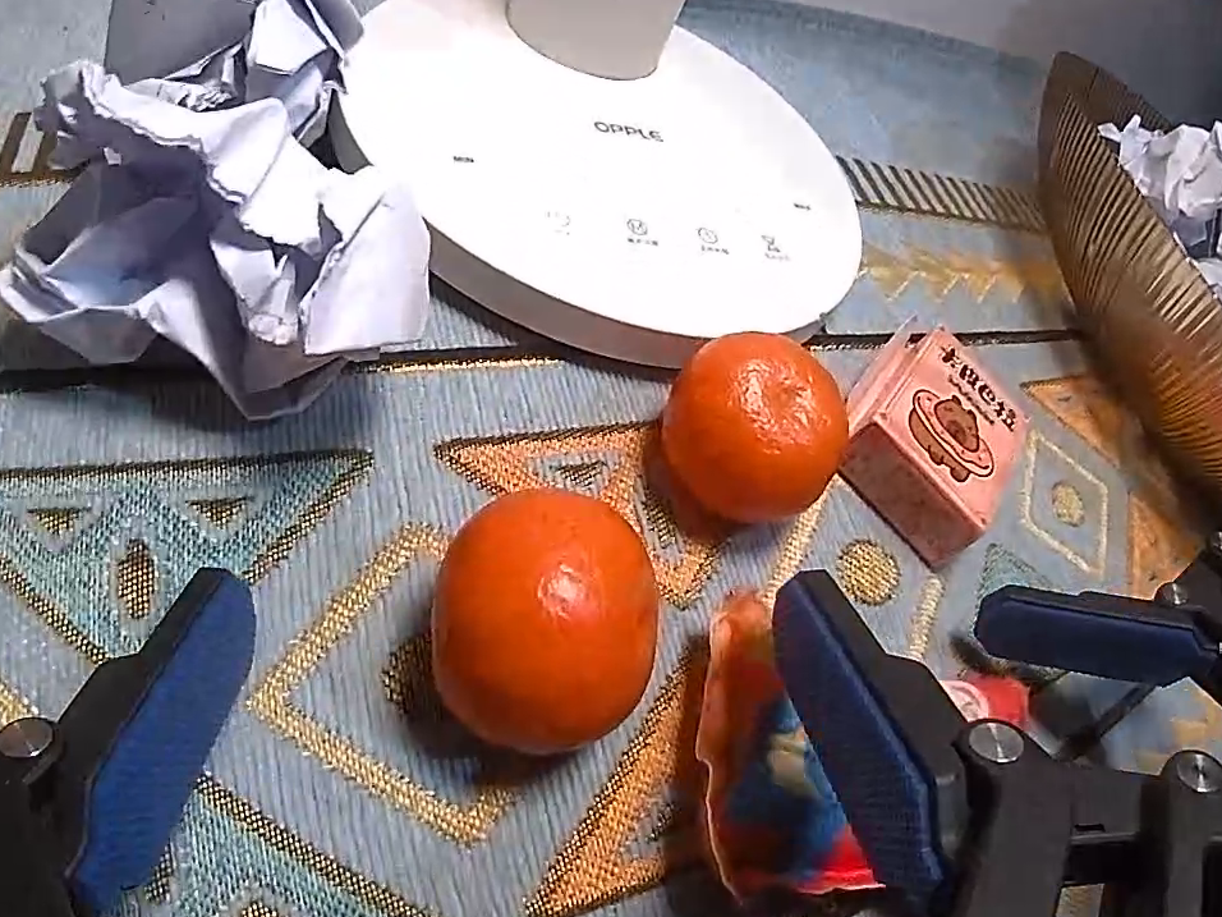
Q1. If the orange located at x=542, y=596 had to go to where the golden bowl located at x=1174, y=348 is, what would the move be in the camera's left/right, up/down and forward/back directions? In cm, please. Count right and up and forward as positive.
A1. [21.2, 3.7, 8.7]

Q2. Compared with the pink box located at x=933, y=422, is the orange located at x=542, y=596 further right or left in the photo?
A2. left

Q3. is the orange located at x=542, y=596 down or up from the pink box located at x=933, y=422 in the photo? one word answer
A3. down

Q4. Is the orange located at x=542, y=596 too wide to fit between gripper fingers opened all the way to 7 cm? True or false?
A4. false

